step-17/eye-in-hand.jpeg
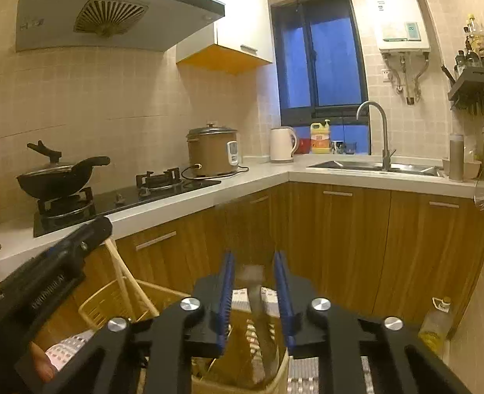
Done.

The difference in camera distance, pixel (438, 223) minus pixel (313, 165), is -23.9 inches.
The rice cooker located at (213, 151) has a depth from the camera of 45.7 inches.
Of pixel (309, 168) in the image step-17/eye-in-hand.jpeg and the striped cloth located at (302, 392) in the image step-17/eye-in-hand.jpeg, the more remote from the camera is pixel (309, 168) in the image step-17/eye-in-hand.jpeg.
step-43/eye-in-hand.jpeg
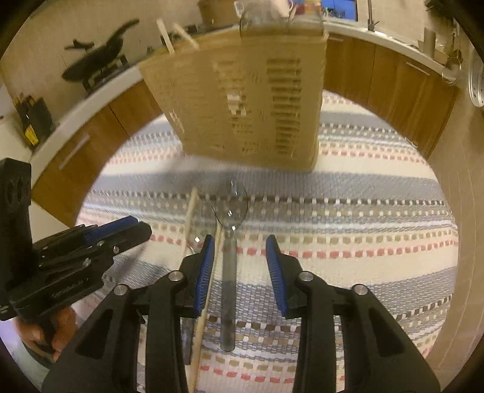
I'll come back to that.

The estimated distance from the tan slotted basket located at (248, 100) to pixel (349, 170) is 5.6 inches.
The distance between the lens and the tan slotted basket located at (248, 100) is 5.7 inches.
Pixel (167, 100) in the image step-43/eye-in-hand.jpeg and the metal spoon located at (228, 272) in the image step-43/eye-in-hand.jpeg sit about 7.5 inches from each other.
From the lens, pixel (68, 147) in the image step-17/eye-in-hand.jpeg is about 34.9 inches away.
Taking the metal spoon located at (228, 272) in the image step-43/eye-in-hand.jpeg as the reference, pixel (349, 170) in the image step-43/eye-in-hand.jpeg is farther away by 1.3 inches.
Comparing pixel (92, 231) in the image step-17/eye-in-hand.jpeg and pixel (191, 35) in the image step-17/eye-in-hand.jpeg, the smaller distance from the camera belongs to pixel (92, 231) in the image step-17/eye-in-hand.jpeg.
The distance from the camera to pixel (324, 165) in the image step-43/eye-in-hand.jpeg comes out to 8.1 inches.
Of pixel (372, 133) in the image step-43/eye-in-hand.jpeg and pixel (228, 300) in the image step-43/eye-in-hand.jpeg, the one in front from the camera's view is pixel (228, 300) in the image step-43/eye-in-hand.jpeg.
